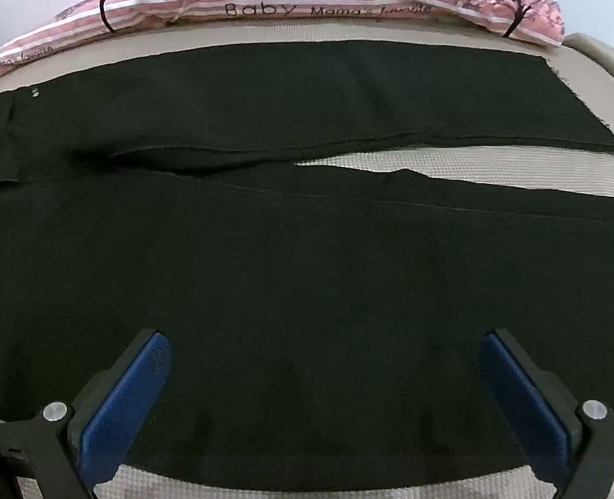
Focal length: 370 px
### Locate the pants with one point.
(327, 275)

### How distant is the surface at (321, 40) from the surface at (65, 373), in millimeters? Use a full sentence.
The surface at (65, 373) and the surface at (321, 40) sit about 413 mm from each other.

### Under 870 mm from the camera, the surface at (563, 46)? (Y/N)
Y.

